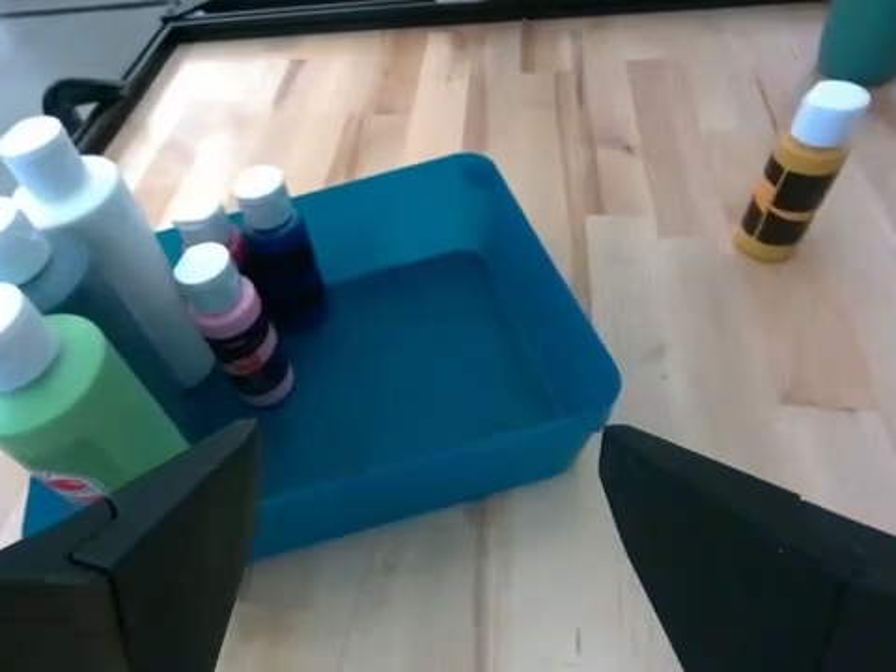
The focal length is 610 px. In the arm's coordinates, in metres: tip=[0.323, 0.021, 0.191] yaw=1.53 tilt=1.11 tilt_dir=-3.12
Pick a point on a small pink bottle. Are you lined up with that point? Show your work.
Small pink bottle: at (217, 290)
Where the gripper would land, going straight down: below the picture
Gap right in the picture ≈ -0.093 m
Gap up in the picture ≈ 0.142 m
Picture right, in the arm's axes = (cos(yaw), sin(yaw)) = (cos(1.53), sin(1.53)) = (0.041, 0.999)
Picture up, in the arm's axes = (-sin(yaw), cos(yaw)) = (-0.999, 0.041)
Move = gap right × picture right + gap up × picture up = -0.093 × (0.041, 0.999) + 0.142 × (-0.999, 0.041) = (-0.146, -0.087) m
New position = tip + move = (0.323, 0.021) + (-0.146, -0.087) = (0.177, -0.066) m
Length of the move = √((-0.146)² + (-0.087)²) = 0.170 m
Lined up (within 0.02 m)? 0.170 ≥ 0.02, so no
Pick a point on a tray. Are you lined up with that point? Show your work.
Tray: at (450, 402)
Where the gripper would land, going straight down: below the picture
Gap right in the picture ≈ 0.008 m
Gap up in the picture ≈ 0.140 m
Picture right, in the arm's axes = (cos(yaw), sin(yaw)) = (cos(1.53), sin(1.53)) = (0.041, 0.999)
Picture up, in the arm's axes = (-sin(yaw), cos(yaw)) = (-0.999, 0.041)
Move = gap right × picture right + gap up × picture up = 0.008 × (0.041, 0.999) + 0.140 × (-0.999, 0.041) = (-0.140, 0.014) m
New position = tip + move = (0.323, 0.021) + (-0.140, 0.014) = (0.183, 0.035) m
Length of the move = √((-0.140)² + 0.014²) = 0.141 m
Lined up (within 0.02 m)? 0.141 ≥ 0.02, so no
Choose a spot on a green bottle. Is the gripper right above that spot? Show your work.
Green bottle: at (56, 400)
Where the gripper would land, going straight down: below the picture
Gap right in the picture ≈ -0.117 m
Gap up in the picture ≈ 0.054 m
Picture right, in the arm's axes = (cos(yaw), sin(yaw)) = (cos(1.53), sin(1.53)) = (0.041, 0.999)
Picture up, in the arm's axes = (-sin(yaw), cos(yaw)) = (-0.999, 0.041)
Move = gap right × picture right + gap up × picture up = -0.117 × (0.041, 0.999) + 0.054 × (-0.999, 0.041) = (-0.059, -0.115) m
New position = tip + move = (0.323, 0.021) + (-0.059, -0.115) = (0.264, -0.094) m
Length of the move = √((-0.059)² + (-0.115)²) = 0.129 m
Lined up (within 0.02 m)? 0.129 ≥ 0.02, so no
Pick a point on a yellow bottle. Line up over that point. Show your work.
Yellow bottle: at (807, 159)
Where the gripper would land, going straight down: below the picture
Gap right in the picture ≈ 0.200 m
Gap up in the picture ≈ 0.218 m
Picture right, in the arm's axes = (cos(yaw), sin(yaw)) = (cos(1.53), sin(1.53)) = (0.041, 0.999)
Picture up, in the arm's axes = (-sin(yaw), cos(yaw)) = (-0.999, 0.041)
Move = gap right × picture right + gap up × picture up = 0.200 × (0.041, 0.999) + 0.218 × (-0.999, 0.041) = (-0.210, 0.209) m
New position = tip + move = (0.323, 0.021) + (-0.210, 0.209) = (0.113, 0.230) m
Length of the move = √((-0.210)² + 0.209²) = 0.296 m
Already lined up (within 0.02 m)? 0.296 ≥ 0.02, so no
